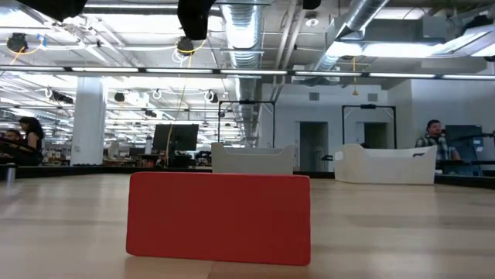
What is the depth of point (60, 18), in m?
0.30
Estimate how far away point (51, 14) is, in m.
0.29
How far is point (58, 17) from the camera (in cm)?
29.9
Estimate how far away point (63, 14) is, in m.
0.30
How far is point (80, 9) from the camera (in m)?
0.31
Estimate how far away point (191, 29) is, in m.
0.30
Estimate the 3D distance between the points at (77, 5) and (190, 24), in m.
0.14
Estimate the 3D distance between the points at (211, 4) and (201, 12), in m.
0.02
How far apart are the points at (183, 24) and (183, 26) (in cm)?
0.6
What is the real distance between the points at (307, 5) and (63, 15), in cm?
28.8
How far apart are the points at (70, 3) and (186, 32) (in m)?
0.12
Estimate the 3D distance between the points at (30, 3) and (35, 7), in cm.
0.6
